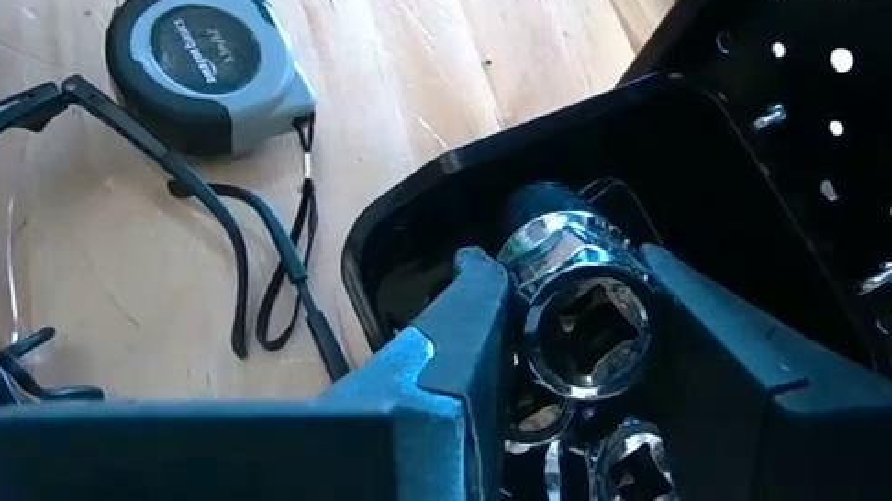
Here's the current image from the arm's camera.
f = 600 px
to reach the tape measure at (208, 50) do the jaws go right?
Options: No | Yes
No
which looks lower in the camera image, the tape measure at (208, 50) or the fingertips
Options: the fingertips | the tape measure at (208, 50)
the fingertips
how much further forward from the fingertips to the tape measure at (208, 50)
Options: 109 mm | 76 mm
109 mm
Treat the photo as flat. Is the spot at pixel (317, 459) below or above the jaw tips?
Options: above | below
below
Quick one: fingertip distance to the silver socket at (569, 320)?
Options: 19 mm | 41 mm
19 mm
